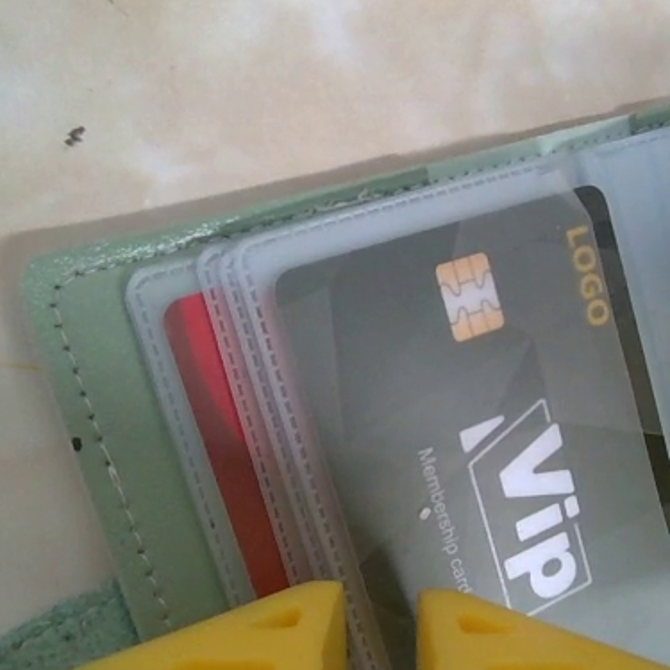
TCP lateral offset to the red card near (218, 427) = left by 21 millimeters
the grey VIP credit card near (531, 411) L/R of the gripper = right
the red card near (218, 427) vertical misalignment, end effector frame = up by 26 millimeters
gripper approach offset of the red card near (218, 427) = 7 millimeters
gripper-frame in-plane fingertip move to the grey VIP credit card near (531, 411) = right by 22 millimeters and up by 20 millimeters
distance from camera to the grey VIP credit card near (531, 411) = 103 millimeters
